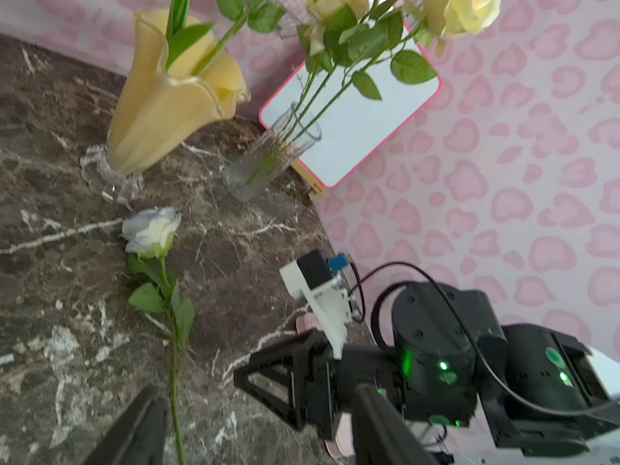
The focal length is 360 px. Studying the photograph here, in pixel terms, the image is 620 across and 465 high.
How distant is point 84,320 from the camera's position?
1.226 ft

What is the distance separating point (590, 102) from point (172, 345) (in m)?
0.832

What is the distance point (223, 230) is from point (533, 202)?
617mm

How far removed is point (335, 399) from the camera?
332 mm

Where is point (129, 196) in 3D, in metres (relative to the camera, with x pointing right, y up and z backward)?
(-0.266, 0.049, -0.488)

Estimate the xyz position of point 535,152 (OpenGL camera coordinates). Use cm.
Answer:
(44.2, 15.5, -77.8)

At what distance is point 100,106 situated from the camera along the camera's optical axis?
0.520m

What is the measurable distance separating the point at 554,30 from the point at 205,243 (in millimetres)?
779

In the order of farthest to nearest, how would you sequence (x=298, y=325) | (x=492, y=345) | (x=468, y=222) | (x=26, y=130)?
(x=468, y=222)
(x=298, y=325)
(x=26, y=130)
(x=492, y=345)

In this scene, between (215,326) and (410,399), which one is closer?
(410,399)

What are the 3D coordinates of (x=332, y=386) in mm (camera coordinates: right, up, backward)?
(16, -122, -322)

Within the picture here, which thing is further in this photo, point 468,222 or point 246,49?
point 468,222

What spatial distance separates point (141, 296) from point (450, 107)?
76.2 cm

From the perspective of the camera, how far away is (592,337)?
0.747 metres

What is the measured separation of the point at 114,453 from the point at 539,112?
89.8 cm

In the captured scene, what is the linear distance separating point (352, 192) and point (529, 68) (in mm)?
445

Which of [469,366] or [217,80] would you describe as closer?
[469,366]

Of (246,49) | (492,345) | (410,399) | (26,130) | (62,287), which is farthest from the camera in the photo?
(246,49)

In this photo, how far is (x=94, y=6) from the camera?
50.8cm

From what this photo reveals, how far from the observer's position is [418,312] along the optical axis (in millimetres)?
278

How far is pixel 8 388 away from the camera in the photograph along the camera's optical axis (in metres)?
0.299

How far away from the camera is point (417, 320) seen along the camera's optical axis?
0.275m

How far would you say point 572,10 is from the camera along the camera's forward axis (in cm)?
73.7
